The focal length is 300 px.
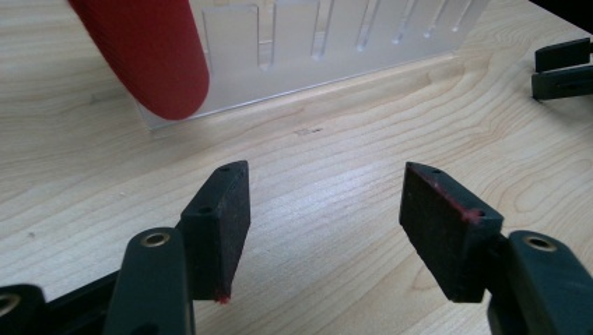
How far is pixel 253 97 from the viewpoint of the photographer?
0.20 m

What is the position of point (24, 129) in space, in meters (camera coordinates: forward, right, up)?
(0.161, -0.147, 0.022)

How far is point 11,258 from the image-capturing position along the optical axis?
0.405 ft

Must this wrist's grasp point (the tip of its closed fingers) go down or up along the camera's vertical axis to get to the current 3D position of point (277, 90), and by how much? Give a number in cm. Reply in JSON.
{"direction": "up", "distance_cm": 6.0}

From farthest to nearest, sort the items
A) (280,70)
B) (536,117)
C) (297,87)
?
1. (536,117)
2. (297,87)
3. (280,70)

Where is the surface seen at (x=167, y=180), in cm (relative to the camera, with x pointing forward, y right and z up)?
(15.8, -6.9, -0.6)

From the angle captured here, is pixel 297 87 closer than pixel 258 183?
No

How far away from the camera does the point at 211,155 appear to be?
172 millimetres

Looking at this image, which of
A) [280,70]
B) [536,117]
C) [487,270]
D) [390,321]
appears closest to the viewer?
[487,270]

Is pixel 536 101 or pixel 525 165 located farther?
pixel 536 101

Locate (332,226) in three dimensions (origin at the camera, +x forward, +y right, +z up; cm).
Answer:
(15.9, 1.8, -3.0)

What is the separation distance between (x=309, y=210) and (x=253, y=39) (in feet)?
0.32

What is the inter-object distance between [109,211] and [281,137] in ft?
0.33

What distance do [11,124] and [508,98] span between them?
0.36 meters

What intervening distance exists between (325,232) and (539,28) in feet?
1.42

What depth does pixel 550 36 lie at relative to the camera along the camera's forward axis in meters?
0.38

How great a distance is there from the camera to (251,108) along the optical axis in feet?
0.66

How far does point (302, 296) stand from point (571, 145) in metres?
0.26

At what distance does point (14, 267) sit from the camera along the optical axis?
122 mm

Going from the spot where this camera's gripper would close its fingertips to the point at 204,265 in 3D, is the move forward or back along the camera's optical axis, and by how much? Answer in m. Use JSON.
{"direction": "back", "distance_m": 0.039}

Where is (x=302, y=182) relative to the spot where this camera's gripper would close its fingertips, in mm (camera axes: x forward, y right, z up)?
(61, -6, -2)

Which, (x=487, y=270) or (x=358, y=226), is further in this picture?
(x=358, y=226)

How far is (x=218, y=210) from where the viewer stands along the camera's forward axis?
7.2 cm

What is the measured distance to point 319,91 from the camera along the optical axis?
0.23 m

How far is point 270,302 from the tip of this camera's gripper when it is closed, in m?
0.06

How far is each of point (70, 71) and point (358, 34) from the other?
190 mm

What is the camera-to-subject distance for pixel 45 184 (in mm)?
144
